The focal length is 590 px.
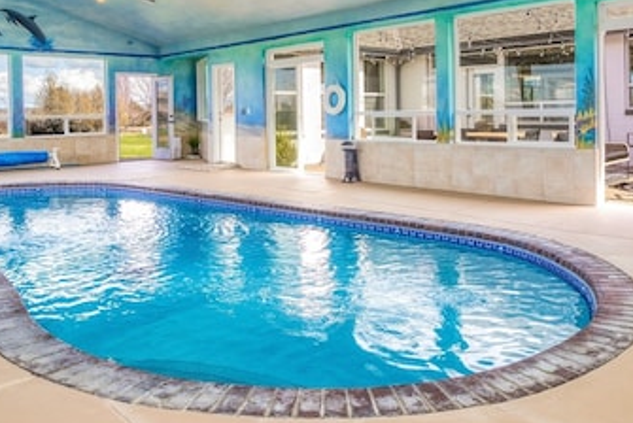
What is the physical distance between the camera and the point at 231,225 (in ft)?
22.3

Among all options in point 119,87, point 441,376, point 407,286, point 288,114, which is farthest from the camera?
point 119,87

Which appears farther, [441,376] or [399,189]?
[399,189]

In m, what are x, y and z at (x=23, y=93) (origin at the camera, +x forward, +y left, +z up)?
(12.13, 6.05, 2.48)

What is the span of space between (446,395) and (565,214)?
452cm

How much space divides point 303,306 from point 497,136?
4748mm

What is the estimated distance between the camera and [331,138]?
980cm

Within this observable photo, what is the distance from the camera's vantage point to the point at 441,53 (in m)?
7.92

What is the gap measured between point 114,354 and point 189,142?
35.7 feet

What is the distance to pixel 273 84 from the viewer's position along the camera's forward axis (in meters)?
11.2

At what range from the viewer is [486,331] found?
355 centimetres

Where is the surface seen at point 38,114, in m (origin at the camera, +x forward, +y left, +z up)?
(12.40, 5.84, 2.09)

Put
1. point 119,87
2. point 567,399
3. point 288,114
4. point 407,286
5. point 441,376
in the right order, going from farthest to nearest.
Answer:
point 119,87 → point 288,114 → point 407,286 → point 441,376 → point 567,399

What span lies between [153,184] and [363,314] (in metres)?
6.32

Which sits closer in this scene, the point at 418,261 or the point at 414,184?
the point at 418,261

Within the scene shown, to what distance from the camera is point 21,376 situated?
2.61 meters

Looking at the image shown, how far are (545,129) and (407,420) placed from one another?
19.7ft

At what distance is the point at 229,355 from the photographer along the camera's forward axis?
133 inches

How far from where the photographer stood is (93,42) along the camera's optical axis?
12719 mm

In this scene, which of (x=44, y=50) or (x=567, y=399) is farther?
(x=44, y=50)

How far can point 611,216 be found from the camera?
607 centimetres

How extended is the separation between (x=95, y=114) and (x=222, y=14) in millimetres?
4399

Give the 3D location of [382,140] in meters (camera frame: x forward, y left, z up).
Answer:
(9.07, -1.04, 1.13)
